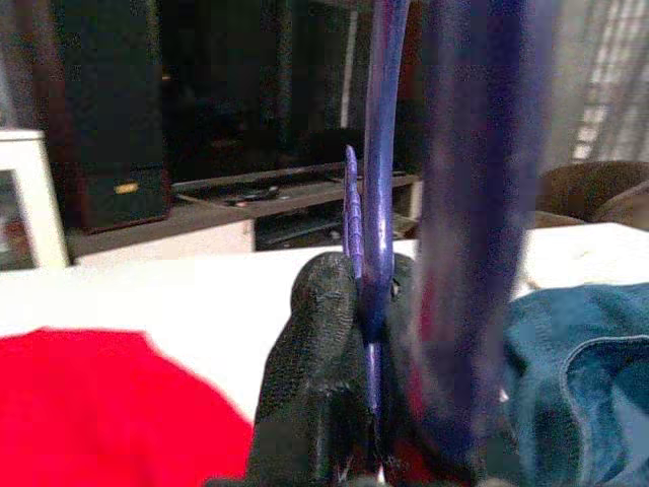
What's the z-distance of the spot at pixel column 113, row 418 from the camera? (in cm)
Around 30.0 cm.
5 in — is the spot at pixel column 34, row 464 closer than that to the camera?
no
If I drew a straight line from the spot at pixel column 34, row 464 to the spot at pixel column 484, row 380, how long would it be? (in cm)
I get 31.4 cm.
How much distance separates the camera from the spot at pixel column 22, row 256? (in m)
Approximately 1.018 m.
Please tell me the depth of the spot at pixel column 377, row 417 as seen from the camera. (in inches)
Looks like 2.7 in.
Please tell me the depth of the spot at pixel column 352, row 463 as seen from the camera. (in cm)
Maybe 6.2 cm.
